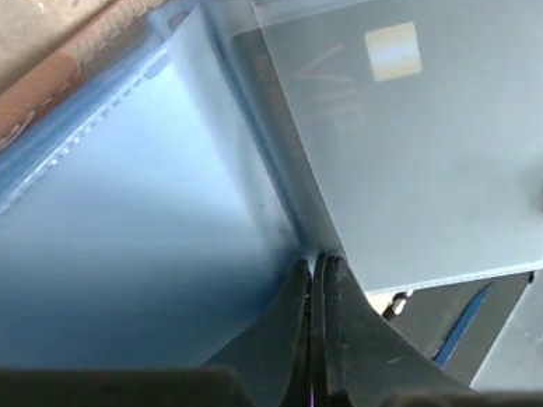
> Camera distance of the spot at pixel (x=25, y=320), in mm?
96 millimetres or so.
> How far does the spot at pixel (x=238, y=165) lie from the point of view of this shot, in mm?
Somewhere near 114 millimetres.
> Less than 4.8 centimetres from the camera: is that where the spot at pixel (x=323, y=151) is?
No
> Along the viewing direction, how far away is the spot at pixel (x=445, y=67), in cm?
I'd estimate 10.3 centimetres.
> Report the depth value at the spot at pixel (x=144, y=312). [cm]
About 11.0 centimetres from the camera.
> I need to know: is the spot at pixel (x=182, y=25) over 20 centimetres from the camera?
No
